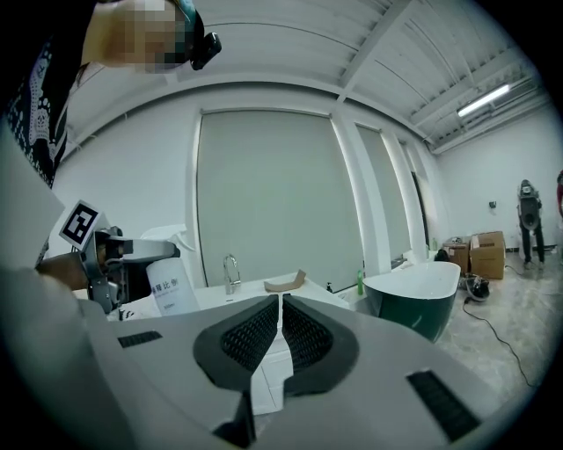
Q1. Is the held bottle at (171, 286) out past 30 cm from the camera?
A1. No.

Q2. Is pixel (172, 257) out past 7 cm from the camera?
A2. Yes.

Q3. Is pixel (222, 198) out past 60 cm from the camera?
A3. Yes.

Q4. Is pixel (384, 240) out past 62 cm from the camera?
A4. Yes.

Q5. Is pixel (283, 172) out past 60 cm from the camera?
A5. Yes.

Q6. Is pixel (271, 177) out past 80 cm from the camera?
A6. Yes.

